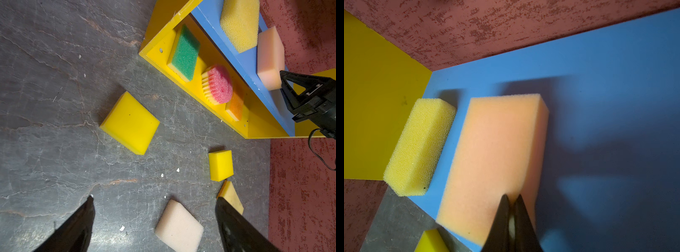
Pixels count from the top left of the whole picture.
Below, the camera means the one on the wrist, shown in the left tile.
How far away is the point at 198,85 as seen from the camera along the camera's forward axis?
1.324 ft

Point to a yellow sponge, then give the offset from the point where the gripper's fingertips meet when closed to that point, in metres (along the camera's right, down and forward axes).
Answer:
(129,121), offset (-0.056, -0.057, 0.142)

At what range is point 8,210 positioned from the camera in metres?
0.153

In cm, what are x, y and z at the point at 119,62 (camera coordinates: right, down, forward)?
(-9.4, -11.4, 26.5)

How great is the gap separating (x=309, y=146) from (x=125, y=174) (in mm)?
522

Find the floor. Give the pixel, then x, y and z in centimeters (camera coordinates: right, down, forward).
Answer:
(20, 109), at (-19.2, -2.0, 16.7)

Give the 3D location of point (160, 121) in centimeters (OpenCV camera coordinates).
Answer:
(-1.8, -1.0, 31.9)

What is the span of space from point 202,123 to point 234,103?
156mm

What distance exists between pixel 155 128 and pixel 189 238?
23.3cm

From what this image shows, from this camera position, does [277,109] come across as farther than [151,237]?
Yes

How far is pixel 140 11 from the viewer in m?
0.308

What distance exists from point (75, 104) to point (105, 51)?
0.351 ft

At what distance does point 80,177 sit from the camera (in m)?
0.205

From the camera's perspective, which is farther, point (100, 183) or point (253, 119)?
point (253, 119)

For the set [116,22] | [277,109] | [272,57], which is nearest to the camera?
[116,22]

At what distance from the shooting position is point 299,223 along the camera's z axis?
0.648 meters

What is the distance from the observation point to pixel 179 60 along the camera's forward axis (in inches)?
13.00

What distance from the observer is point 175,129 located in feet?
1.141

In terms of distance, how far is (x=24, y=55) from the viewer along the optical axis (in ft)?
0.571
